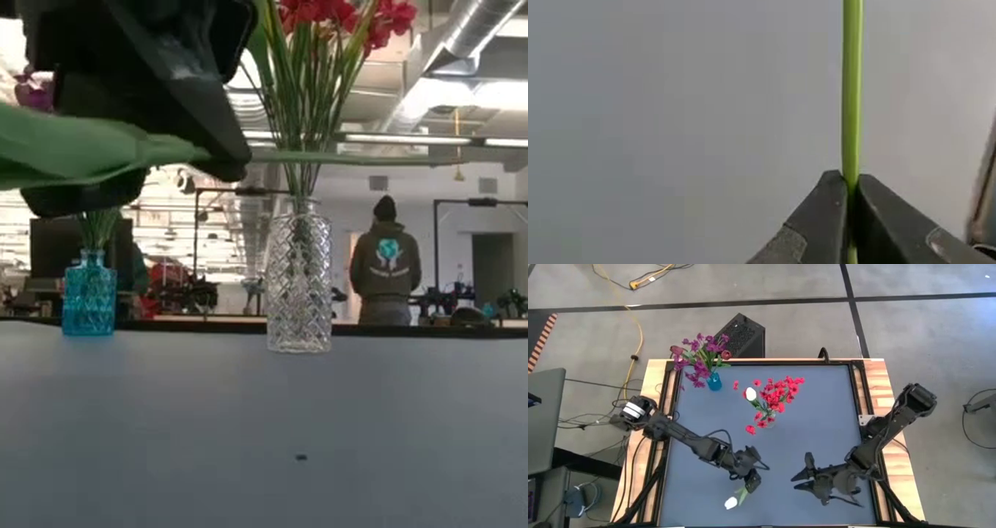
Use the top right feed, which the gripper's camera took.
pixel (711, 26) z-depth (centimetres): 18
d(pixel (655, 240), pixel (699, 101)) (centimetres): 6
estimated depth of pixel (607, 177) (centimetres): 16
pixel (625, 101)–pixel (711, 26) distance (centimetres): 5
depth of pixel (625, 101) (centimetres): 16
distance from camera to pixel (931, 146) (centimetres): 25
